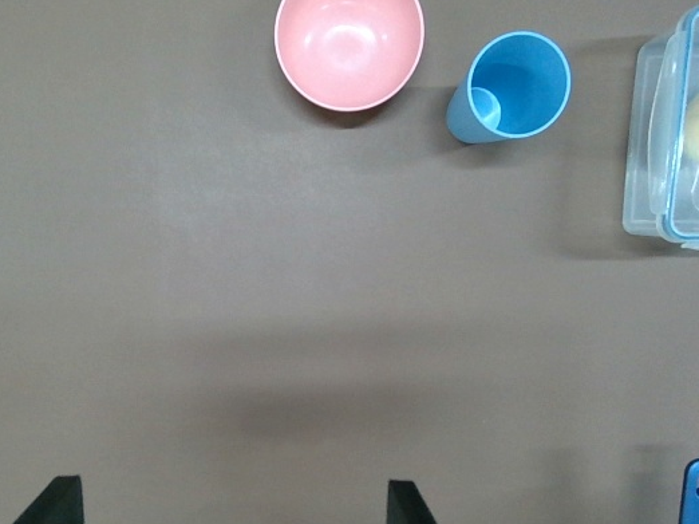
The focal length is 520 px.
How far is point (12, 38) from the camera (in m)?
0.529
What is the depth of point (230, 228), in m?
0.543
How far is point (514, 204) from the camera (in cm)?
52.9
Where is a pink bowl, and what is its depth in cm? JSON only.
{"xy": [348, 42], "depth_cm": 50.5}
